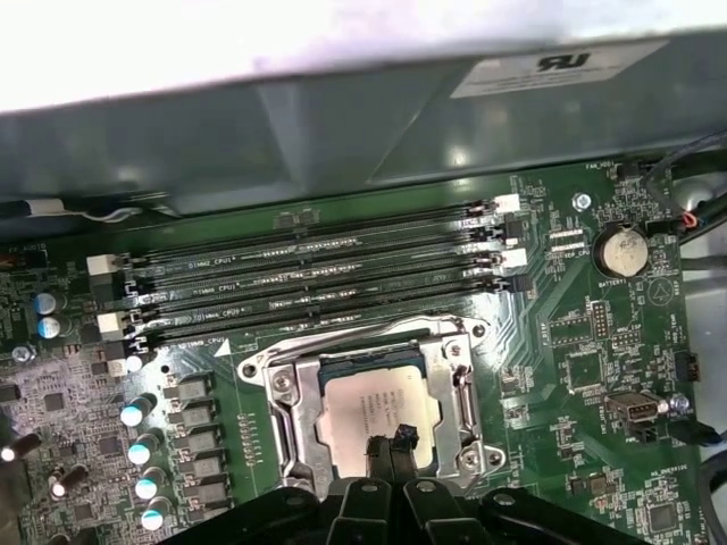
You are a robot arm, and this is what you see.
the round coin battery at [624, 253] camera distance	19 cm
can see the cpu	yes
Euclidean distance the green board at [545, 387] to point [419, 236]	9 cm
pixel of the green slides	no green slides in this image
